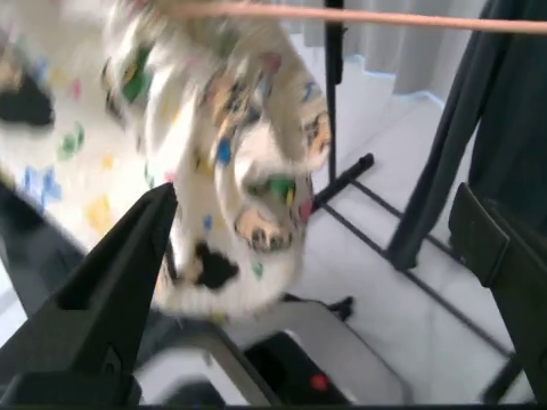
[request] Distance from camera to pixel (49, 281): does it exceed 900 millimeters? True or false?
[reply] False
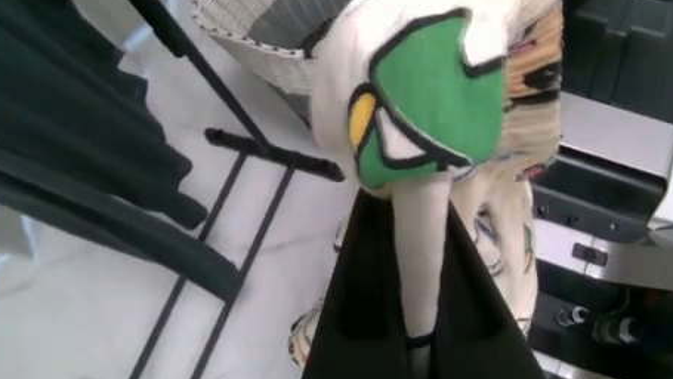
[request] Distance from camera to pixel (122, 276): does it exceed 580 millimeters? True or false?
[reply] True
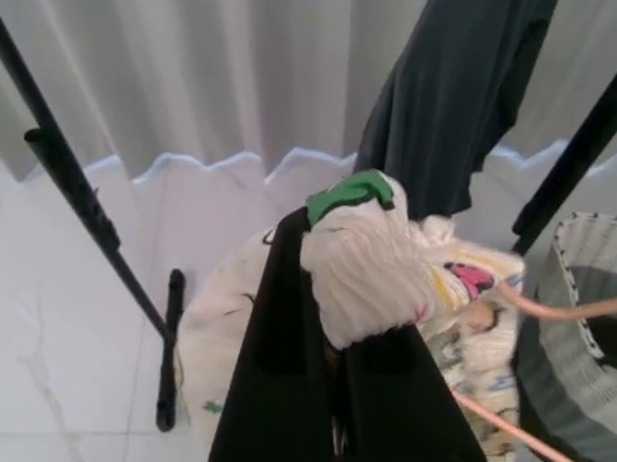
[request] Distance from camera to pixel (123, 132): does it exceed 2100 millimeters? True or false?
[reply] False
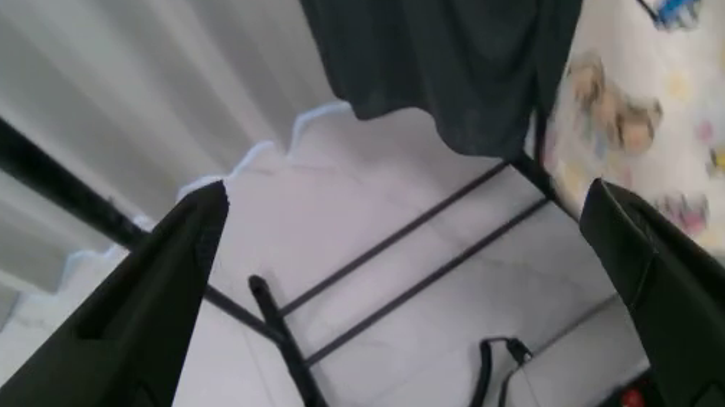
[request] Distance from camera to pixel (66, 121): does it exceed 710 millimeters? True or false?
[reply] True
